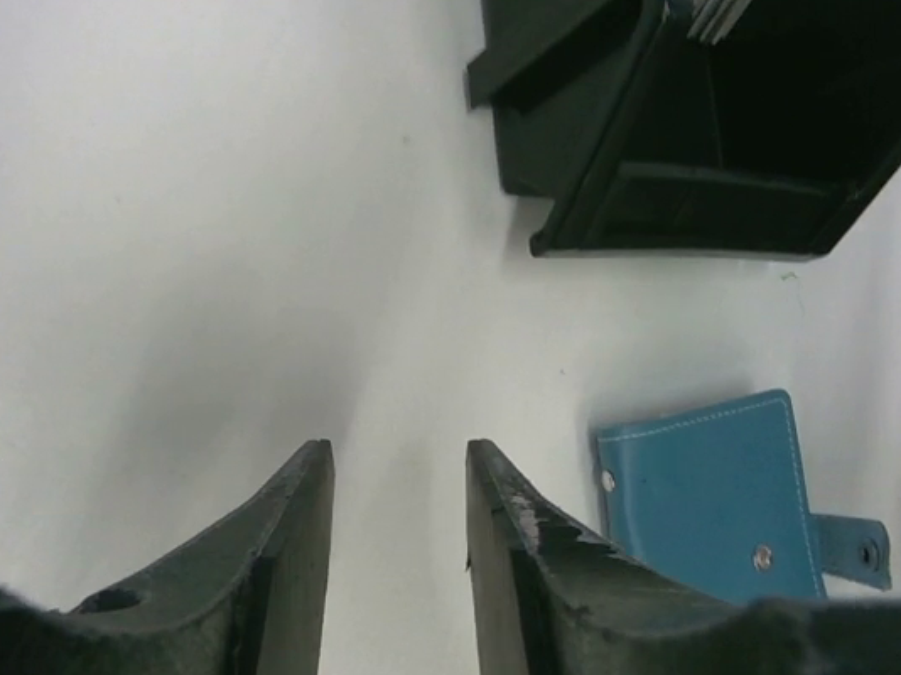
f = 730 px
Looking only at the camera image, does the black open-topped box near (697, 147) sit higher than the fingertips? Yes.
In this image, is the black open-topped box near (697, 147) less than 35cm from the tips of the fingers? Yes.
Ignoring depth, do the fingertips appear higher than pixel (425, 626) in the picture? Yes.
